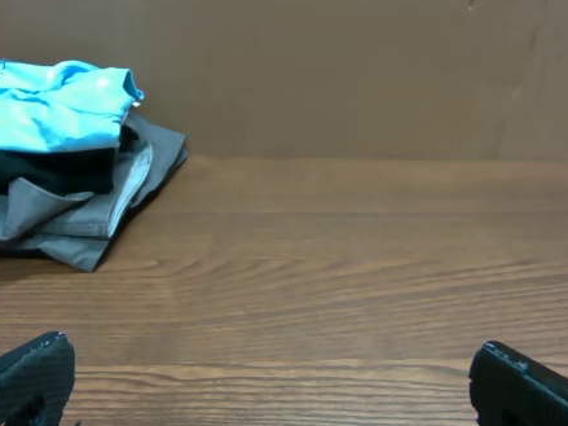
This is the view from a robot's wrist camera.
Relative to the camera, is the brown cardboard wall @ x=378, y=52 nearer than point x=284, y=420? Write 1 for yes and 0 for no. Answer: 0
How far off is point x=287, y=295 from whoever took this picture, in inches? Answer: 14.0 inches
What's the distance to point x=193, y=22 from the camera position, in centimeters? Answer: 51.5 centimeters
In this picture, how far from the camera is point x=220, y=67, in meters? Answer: 0.547 meters
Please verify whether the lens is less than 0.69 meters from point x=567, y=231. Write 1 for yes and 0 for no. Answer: 1
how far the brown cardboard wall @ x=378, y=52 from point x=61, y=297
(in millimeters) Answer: 465 millimeters
